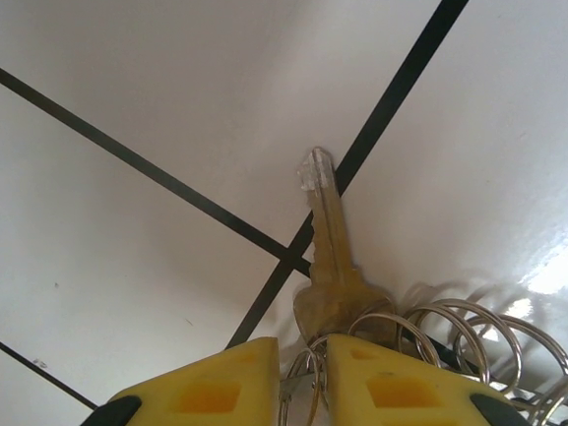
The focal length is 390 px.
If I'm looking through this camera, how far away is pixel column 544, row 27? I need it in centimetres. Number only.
6.4
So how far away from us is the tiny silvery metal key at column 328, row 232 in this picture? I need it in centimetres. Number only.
8.8
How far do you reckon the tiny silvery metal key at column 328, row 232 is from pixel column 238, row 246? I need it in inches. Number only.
0.9
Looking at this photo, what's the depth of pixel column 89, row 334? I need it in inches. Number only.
5.1
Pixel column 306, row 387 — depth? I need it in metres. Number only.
0.103
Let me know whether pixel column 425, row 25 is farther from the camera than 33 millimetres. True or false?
true
